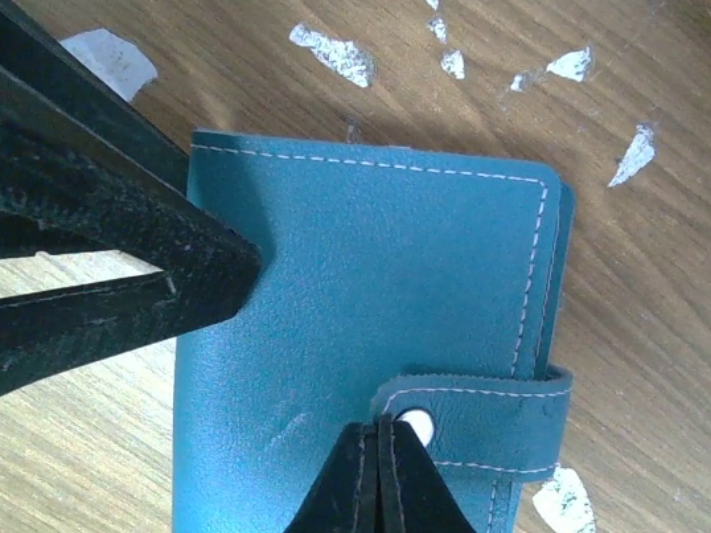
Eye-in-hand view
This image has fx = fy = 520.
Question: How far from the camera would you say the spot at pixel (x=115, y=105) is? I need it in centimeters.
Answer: 9.4 centimeters

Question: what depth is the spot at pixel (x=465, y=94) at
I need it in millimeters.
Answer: 111 millimeters

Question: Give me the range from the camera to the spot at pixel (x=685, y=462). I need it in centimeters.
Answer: 12.2 centimeters

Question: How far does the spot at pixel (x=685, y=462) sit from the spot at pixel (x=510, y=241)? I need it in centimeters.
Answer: 7.9 centimeters

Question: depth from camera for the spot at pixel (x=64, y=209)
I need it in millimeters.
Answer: 63 millimeters

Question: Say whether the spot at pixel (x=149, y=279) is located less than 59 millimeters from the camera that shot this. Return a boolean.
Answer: false

